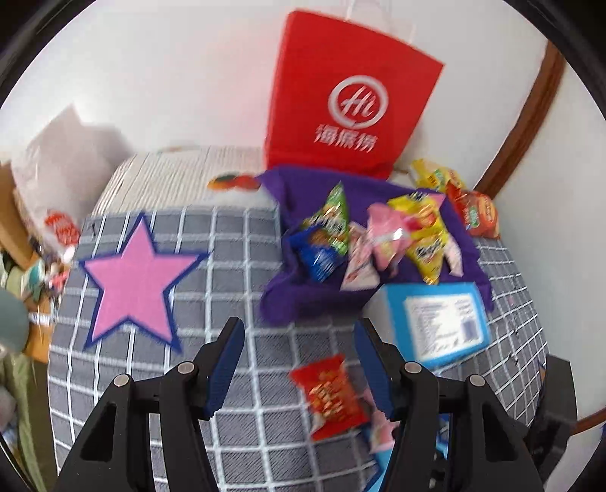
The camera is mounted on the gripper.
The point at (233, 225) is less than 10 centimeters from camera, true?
no
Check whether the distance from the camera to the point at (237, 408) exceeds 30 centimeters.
no
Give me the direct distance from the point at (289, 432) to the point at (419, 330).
~15.2 centimeters
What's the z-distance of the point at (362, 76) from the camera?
~22.0 centimeters
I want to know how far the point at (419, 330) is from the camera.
~19.0 centimeters
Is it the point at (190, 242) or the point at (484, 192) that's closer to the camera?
the point at (190, 242)
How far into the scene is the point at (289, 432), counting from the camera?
~16.9 centimeters
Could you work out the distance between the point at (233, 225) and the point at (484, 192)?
~76.4 centimeters
